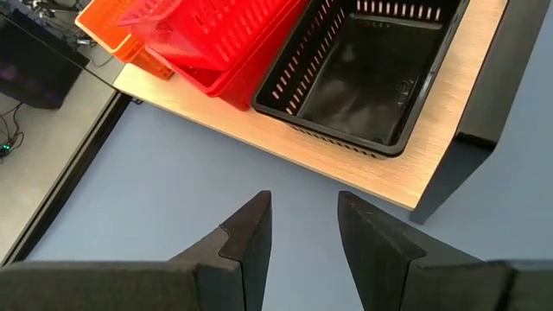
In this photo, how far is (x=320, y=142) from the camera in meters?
0.242

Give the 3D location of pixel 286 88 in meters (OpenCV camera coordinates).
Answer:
(0.006, -0.057, 0.230)

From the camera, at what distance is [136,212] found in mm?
344

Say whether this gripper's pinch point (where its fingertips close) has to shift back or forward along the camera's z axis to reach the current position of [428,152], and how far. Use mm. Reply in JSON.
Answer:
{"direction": "forward", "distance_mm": 100}

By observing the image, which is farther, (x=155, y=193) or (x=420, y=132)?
(x=155, y=193)

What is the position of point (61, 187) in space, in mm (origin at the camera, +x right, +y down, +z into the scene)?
(-304, 42, 387)

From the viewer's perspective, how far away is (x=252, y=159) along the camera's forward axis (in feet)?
1.029

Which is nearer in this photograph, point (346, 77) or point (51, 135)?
point (346, 77)

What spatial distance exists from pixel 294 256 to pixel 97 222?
0.879 ft

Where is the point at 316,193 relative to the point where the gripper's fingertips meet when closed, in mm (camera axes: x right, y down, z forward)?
(27, 16, 166)

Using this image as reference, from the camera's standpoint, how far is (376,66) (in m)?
0.245

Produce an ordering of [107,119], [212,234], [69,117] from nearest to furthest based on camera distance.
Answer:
[212,234] < [107,119] < [69,117]

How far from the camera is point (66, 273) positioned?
0.114ft

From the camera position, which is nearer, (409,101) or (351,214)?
(351,214)

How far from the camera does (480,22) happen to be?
0.231 metres

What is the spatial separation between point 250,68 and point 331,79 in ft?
0.249

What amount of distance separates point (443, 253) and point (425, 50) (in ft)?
0.740

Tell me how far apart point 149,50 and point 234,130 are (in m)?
0.109

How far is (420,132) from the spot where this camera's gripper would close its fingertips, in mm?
152

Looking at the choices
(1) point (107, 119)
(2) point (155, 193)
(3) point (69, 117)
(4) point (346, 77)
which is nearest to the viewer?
(4) point (346, 77)

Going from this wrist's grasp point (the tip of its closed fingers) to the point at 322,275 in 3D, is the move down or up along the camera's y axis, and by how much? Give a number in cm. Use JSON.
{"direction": "down", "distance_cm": 8.5}

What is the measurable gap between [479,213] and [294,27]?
0.211 meters

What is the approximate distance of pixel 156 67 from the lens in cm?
32.1

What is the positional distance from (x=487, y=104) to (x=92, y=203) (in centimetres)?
43.5

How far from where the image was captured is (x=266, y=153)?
0.311 metres

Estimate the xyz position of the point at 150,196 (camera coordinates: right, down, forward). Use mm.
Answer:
(-159, 48, 345)

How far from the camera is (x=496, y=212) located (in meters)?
0.219
